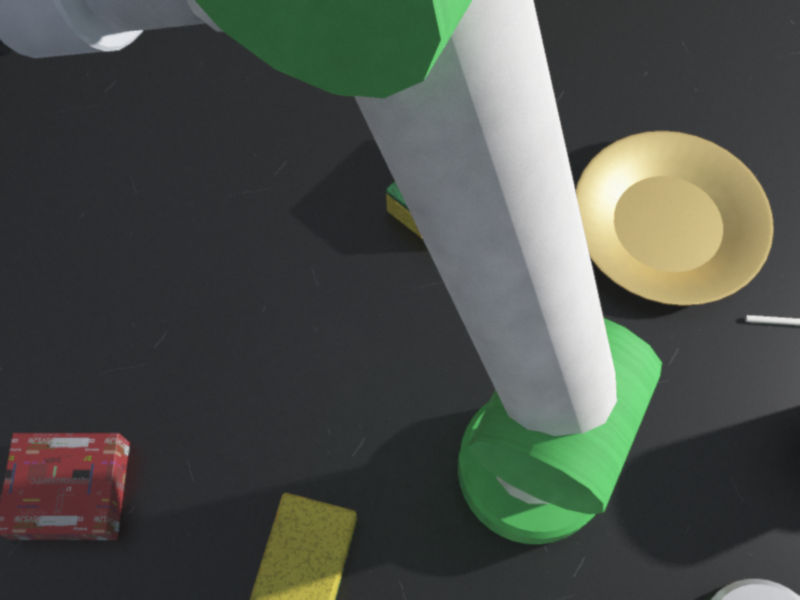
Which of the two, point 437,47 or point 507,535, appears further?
point 507,535

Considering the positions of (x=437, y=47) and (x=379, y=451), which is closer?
(x=437, y=47)

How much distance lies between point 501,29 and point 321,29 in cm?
5.6

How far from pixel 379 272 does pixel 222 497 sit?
220mm

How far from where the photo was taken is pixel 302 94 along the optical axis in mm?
809

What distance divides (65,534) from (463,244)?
17.29 inches

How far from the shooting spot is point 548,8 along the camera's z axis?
2.777 feet

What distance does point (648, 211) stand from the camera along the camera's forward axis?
29.63 inches

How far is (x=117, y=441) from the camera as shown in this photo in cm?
65.1

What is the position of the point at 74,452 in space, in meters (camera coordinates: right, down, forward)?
(-0.239, 0.112, 0.647)

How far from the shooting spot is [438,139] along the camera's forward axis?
0.278 meters

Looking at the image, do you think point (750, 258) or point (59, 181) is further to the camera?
point (59, 181)

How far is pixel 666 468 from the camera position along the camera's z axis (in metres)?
0.669

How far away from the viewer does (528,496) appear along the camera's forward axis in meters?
0.607

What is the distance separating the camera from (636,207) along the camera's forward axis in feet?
2.475

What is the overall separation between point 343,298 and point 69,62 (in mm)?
358

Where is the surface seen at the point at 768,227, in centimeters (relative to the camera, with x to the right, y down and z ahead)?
(30.5, -6.0, 72.9)
